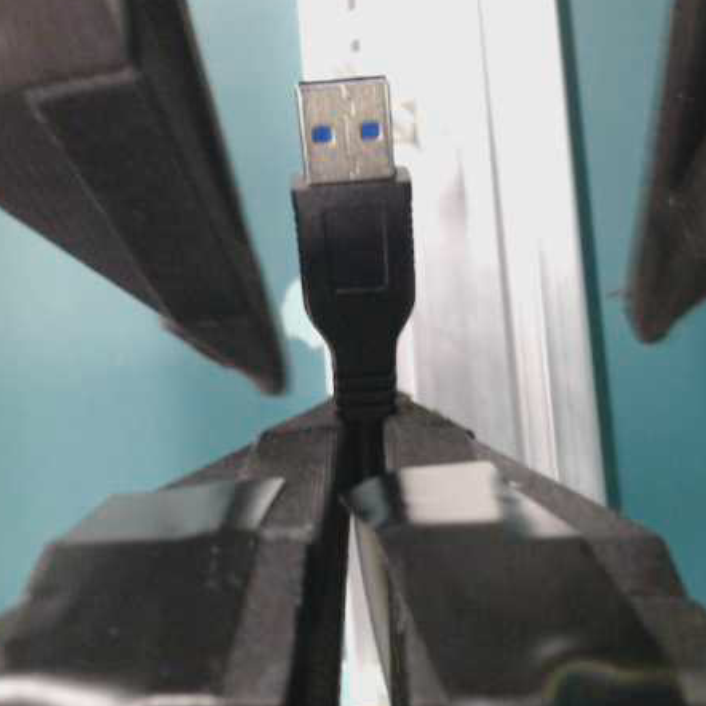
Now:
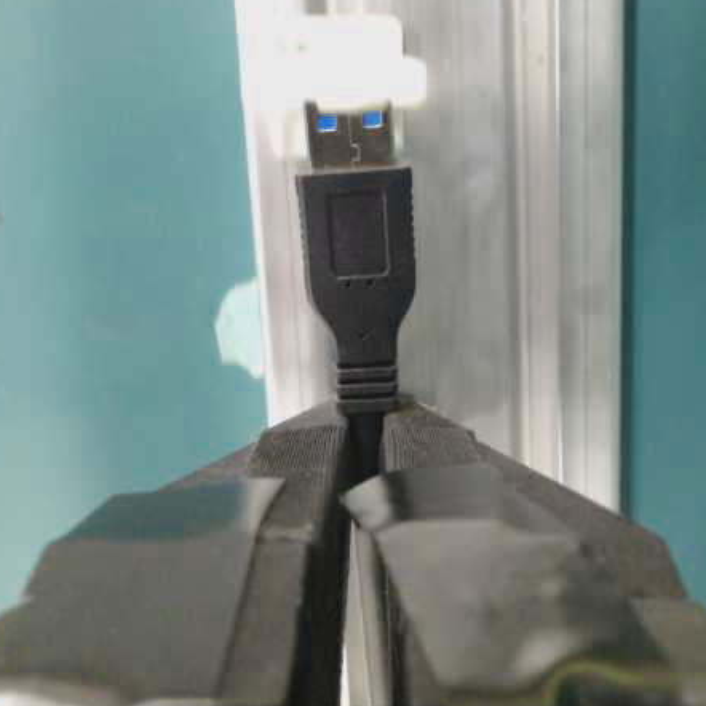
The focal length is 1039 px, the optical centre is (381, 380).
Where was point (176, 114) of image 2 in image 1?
[260, 150]
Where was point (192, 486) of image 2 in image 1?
on the gripper
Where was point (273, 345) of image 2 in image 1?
hidden
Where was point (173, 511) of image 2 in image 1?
on the gripper
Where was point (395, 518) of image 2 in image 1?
on the gripper
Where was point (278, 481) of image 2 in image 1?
on the gripper
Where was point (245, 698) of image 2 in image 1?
on the gripper
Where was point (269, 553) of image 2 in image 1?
on the gripper
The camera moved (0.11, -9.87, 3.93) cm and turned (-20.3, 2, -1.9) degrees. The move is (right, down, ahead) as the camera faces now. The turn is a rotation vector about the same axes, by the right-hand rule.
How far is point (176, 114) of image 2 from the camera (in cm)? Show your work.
Same point in image 1: (260, 150)
Lens distortion: small
With the camera's turn undone = (260, 150) rotated by (20.3, -2, 1.9) degrees = (216, -297)
Parallax in y = -297 − 114 = -411 px
Pixels from centre = -297 − 380 = -677 px
Depth = (focal length × move down − pixels from centre × move ahead) ÷ parallax = (1039 × (-9.87) − (-677) × 3.93) ÷ (-411) = (-10254.93 − (-2660.61)) ÷ (-411) = -7594.32 ÷ (-411) = 18.5 cm
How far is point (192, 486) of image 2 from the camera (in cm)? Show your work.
Same point in image 1: it moves with the camera, so can't triangulate
Depth by eye ≈ 10.7 cm
